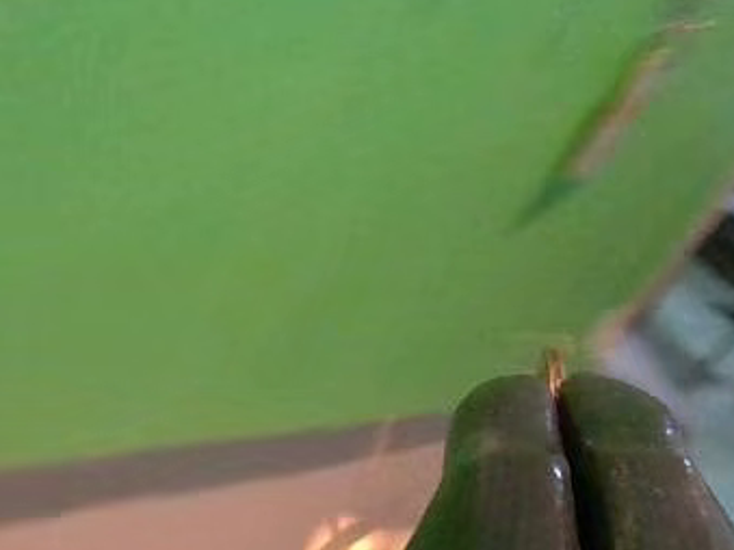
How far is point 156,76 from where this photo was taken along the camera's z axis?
0.290 m

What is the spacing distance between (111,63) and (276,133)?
0.235 feet

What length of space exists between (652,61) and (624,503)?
44.3 cm

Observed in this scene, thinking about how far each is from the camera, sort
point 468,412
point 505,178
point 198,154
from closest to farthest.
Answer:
point 468,412
point 198,154
point 505,178

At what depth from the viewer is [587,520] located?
0.068 meters

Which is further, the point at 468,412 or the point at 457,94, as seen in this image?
the point at 457,94

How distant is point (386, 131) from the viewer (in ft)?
1.216

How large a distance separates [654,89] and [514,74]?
5.18 inches

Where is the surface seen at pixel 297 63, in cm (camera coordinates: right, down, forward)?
(-2.3, -7.3, 32.0)

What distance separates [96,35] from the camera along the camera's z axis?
270 millimetres

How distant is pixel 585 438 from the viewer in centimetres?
7.7

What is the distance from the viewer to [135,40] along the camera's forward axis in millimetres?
278

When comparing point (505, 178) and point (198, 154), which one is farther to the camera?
point (505, 178)

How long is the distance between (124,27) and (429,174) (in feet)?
0.557

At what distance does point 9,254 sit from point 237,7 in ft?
0.352

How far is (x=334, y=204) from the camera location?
38.1 cm

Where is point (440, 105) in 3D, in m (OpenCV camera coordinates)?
(0.032, -0.072, 0.381)

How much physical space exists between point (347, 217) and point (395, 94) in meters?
0.060

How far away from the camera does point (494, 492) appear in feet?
0.220

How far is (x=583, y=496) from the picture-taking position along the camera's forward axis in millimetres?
71

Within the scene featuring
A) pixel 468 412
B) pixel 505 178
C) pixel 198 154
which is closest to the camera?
pixel 468 412

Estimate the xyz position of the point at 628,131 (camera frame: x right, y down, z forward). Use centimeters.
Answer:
(15.0, -8.3, 49.9)
